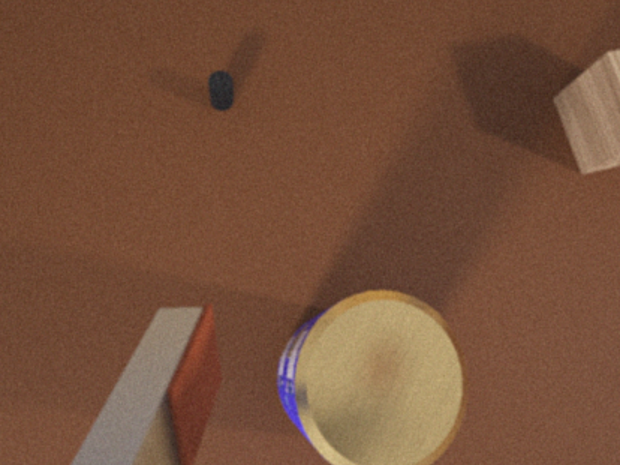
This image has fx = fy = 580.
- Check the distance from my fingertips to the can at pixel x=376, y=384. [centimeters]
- 10.3 centimeters.
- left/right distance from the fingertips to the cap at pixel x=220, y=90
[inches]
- Left 3.9 inches.
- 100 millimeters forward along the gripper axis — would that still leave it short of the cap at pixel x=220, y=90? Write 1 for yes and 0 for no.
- 1
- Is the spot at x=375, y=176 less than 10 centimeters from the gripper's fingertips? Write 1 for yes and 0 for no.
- 0
